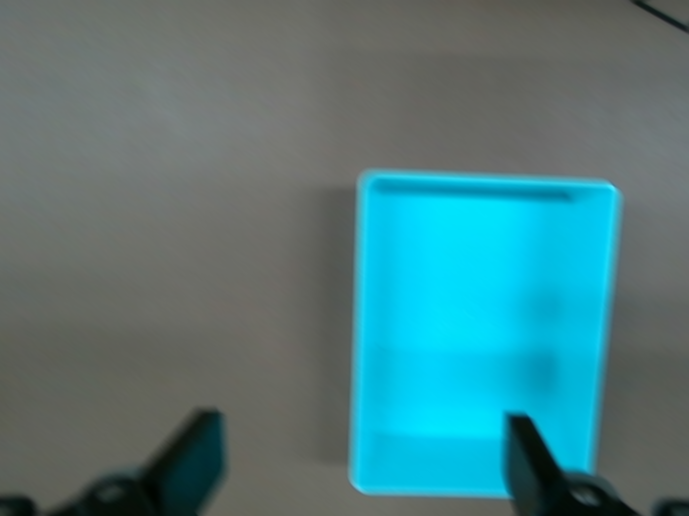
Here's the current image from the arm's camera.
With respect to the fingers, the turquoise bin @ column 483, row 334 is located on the right.
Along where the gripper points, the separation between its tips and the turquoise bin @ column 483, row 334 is 39 cm.
